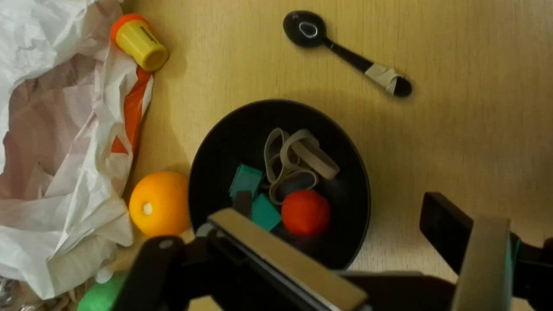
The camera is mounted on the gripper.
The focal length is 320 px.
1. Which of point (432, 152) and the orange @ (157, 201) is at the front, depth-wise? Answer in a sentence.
Out of point (432, 152) and the orange @ (157, 201), closest to the camera is point (432, 152).
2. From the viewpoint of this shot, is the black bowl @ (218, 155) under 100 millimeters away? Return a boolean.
false
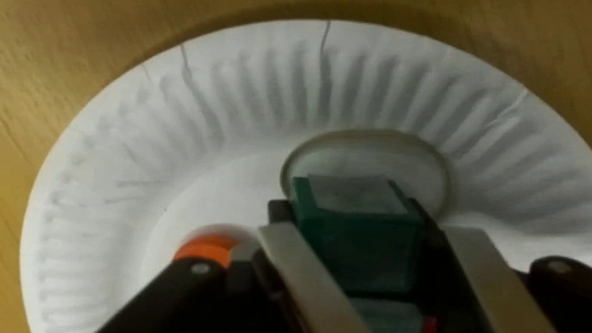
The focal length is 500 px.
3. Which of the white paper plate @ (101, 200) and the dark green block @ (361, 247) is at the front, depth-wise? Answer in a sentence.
Out of the white paper plate @ (101, 200) and the dark green block @ (361, 247), closest to the camera is the dark green block.
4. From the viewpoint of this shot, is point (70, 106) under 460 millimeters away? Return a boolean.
true
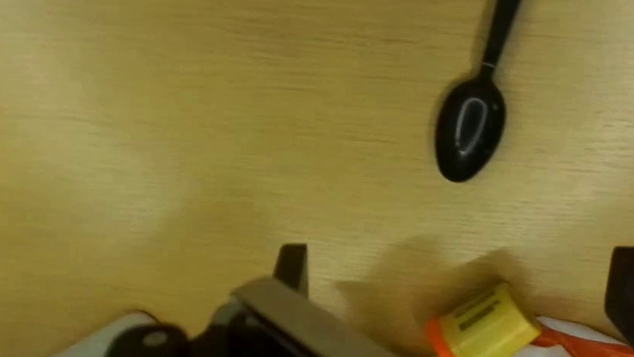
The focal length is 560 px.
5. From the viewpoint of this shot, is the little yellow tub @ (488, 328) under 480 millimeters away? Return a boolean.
true
